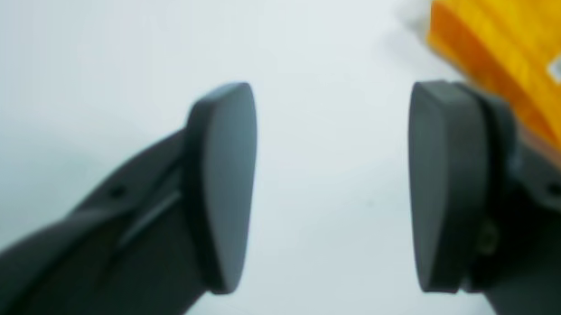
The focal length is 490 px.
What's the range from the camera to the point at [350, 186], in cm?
Approx. 26.9cm
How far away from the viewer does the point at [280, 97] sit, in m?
Approx. 0.289m
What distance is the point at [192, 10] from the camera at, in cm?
Approx. 31.2cm
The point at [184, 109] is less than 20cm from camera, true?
No
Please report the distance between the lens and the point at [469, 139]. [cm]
Approx. 8.2cm
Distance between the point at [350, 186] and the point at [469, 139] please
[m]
Approx. 0.188m
